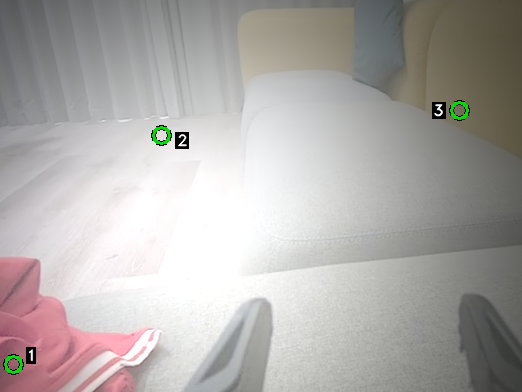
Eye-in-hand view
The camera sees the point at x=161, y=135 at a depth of 3.2 metres.
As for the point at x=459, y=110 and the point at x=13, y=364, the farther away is the point at x=459, y=110.
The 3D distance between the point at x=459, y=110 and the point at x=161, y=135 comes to 2.2 metres.
